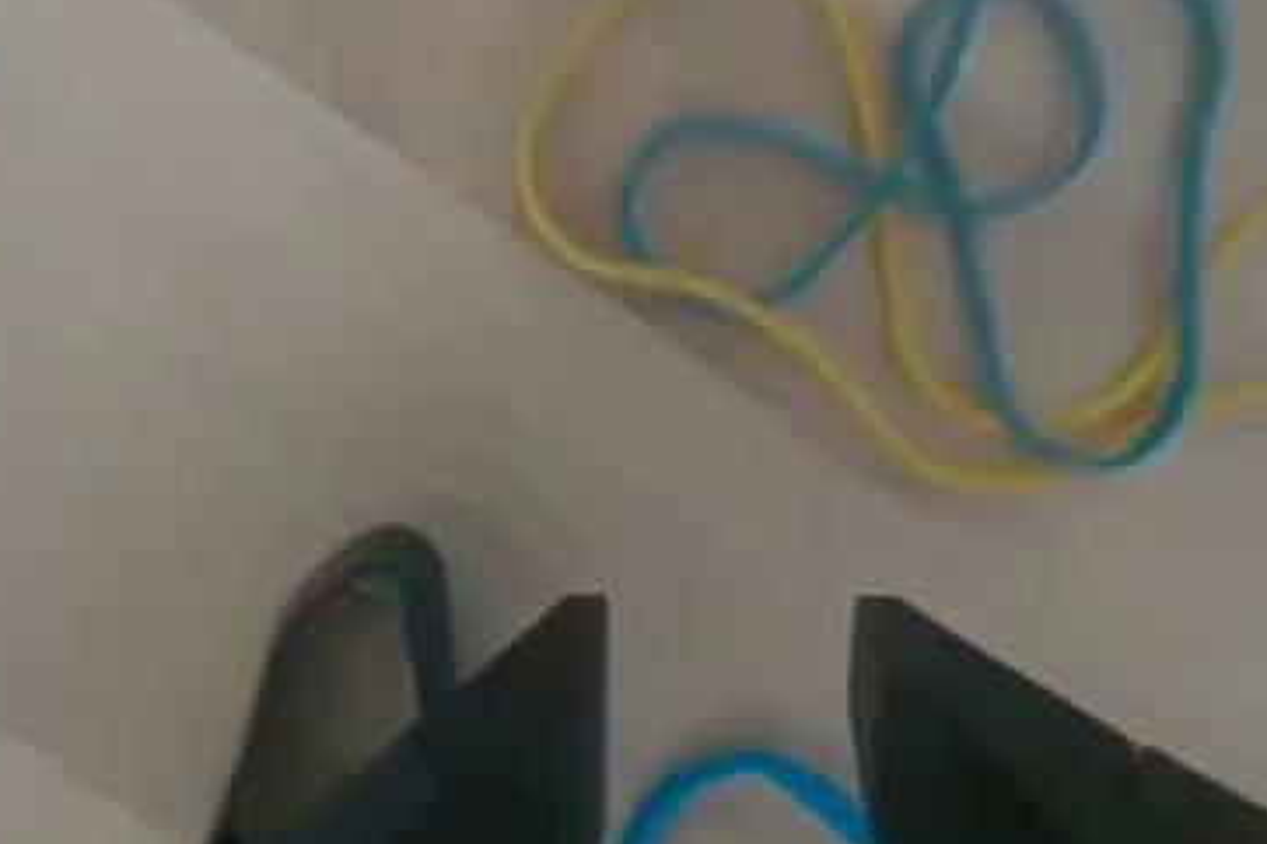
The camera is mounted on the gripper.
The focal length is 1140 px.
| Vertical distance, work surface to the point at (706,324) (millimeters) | 0 |
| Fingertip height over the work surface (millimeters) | 43 |
